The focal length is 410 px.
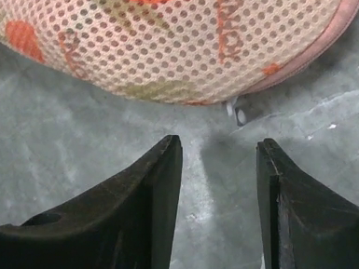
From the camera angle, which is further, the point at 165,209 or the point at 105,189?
the point at 165,209

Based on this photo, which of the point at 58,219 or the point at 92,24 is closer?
the point at 58,219

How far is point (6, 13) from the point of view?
150mm

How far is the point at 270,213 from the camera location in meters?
0.116

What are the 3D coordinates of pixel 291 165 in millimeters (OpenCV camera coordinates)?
(31, 8, 110)

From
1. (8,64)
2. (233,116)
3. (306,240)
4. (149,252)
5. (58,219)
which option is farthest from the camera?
(8,64)

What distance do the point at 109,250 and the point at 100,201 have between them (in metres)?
0.018

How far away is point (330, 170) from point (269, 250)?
0.140ft

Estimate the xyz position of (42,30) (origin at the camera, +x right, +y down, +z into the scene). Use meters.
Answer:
(-0.045, -0.035, 0.138)

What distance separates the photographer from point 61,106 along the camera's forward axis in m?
0.197

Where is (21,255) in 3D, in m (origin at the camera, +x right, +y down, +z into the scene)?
(-0.017, 0.013, 0.049)

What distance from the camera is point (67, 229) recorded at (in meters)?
0.069

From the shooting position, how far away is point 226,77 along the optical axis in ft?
0.419

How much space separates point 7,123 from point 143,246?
13.8 centimetres

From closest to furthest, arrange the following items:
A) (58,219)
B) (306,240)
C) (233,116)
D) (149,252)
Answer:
(306,240) < (58,219) < (149,252) < (233,116)

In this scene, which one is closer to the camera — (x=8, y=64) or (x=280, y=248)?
(x=280, y=248)

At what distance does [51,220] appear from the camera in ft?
0.262

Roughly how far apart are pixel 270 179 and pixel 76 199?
0.050 meters

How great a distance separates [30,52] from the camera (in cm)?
15.1

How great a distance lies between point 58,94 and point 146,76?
8.1 centimetres

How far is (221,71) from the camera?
127 millimetres

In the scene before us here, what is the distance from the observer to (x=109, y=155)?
184 millimetres

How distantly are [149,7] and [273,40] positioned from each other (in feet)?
0.134
